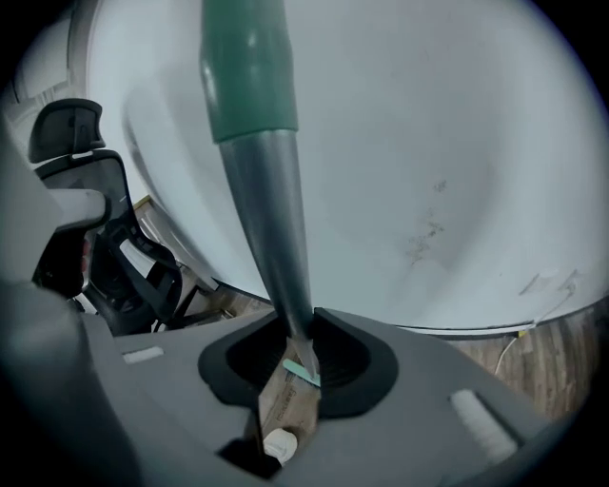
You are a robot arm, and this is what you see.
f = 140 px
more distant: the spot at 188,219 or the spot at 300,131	the spot at 188,219
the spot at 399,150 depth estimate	13.7 cm
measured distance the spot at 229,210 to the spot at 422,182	38.3 cm
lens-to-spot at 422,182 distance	14.7 cm
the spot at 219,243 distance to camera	47.7 cm
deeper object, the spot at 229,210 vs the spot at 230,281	the spot at 230,281
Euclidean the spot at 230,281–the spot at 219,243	34.3 cm
